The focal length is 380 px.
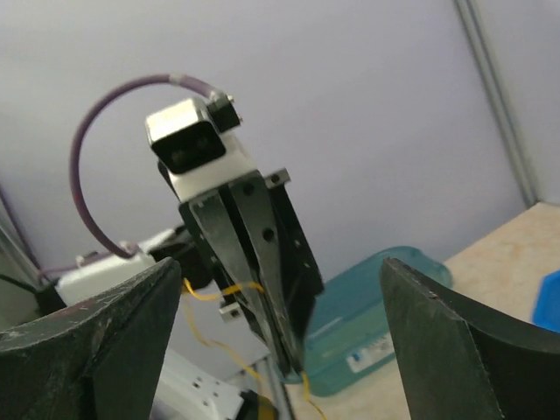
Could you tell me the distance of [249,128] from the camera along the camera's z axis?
762 mm

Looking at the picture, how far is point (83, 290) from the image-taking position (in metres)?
0.459

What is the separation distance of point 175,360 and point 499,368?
528 millimetres

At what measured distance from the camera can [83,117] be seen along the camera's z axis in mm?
701

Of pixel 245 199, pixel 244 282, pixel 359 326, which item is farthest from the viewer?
pixel 359 326

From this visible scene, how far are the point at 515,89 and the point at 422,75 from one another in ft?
0.662

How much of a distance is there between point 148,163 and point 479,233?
0.778 m

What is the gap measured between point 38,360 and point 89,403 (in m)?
0.023

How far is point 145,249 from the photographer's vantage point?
0.398 metres

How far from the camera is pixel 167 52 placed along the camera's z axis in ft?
2.315

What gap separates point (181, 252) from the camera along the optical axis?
0.361m

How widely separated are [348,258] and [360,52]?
44.4cm

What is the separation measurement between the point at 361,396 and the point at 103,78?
0.722 metres

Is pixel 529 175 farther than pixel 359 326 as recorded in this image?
Yes

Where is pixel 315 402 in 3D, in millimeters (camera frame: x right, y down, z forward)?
(64, 344, 668)

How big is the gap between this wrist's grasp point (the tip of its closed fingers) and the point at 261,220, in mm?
92

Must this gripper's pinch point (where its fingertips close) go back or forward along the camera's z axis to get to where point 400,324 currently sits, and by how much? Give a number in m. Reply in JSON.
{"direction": "back", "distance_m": 0.025}

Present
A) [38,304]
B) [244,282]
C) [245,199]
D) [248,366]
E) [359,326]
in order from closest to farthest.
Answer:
[244,282] < [245,199] < [38,304] < [359,326] < [248,366]

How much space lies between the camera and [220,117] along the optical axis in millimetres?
245

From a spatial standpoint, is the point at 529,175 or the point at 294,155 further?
the point at 529,175

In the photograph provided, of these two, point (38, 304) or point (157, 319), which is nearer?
point (157, 319)

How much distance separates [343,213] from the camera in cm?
83.5

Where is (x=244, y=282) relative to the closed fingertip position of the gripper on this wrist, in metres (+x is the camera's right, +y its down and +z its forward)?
(-0.022, 0.021, 0.074)

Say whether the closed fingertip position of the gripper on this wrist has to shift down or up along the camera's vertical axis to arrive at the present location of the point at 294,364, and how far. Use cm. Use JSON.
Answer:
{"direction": "down", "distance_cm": 5.9}

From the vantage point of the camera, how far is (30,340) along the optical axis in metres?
0.072

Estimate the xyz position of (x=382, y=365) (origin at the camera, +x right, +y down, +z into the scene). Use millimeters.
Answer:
(181, 273, 655)

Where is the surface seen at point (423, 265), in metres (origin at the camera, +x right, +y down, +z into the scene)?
(0.290, 0.112, 0.750)
